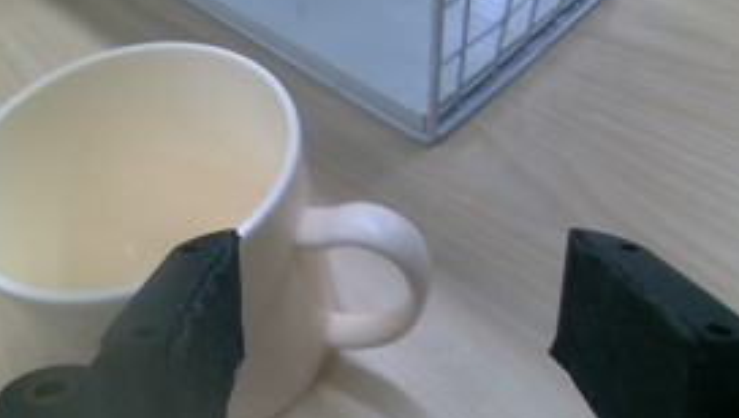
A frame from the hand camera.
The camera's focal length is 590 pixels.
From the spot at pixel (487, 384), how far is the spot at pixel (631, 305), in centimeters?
Roughly 11.7 cm

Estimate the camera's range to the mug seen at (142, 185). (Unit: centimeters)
Roughly 18.0 cm

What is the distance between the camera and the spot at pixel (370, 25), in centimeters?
Roughly 28.8 cm

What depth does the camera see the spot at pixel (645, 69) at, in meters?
Roughly 0.281 m

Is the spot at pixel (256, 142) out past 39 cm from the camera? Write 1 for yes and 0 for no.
0

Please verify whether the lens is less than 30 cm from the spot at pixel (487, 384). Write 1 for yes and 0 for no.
1

